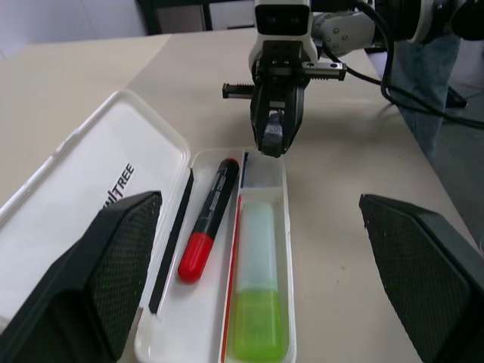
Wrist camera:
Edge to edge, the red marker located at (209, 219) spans 1.7 centimeters.
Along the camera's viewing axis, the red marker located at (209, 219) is 22.3 centimeters out.
